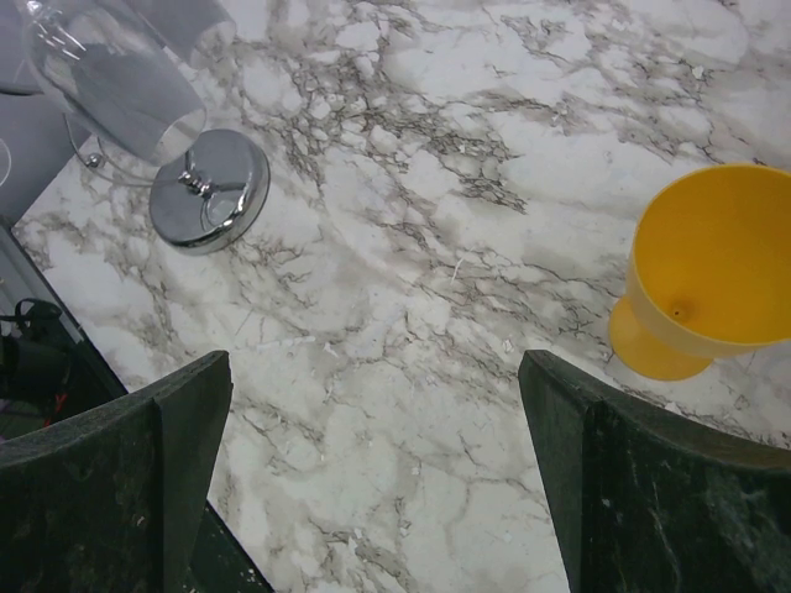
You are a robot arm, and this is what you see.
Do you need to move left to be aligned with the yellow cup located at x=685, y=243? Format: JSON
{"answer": false}
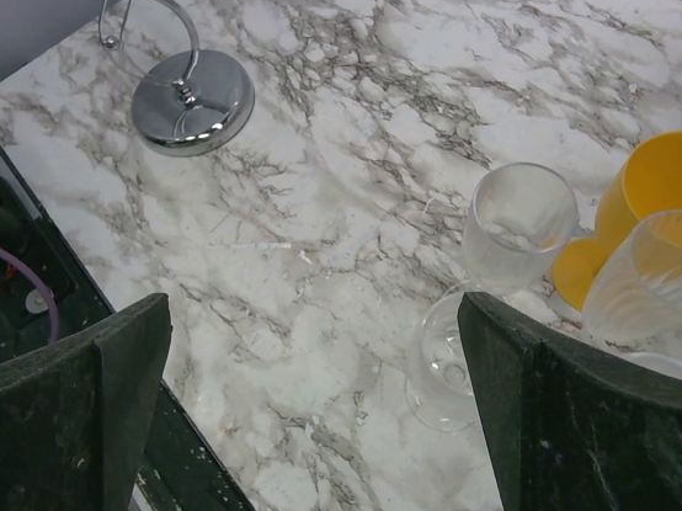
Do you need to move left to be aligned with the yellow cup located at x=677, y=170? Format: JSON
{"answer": false}
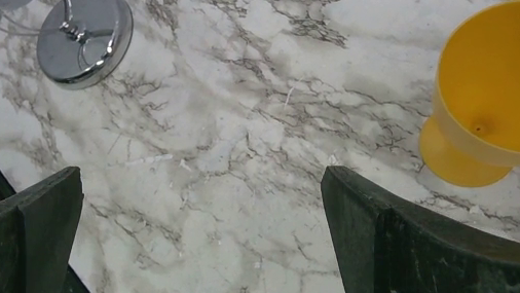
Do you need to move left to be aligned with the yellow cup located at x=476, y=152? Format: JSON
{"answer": false}
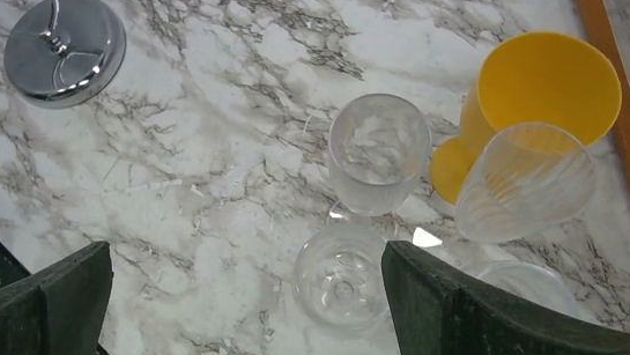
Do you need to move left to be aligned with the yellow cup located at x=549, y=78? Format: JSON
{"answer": false}
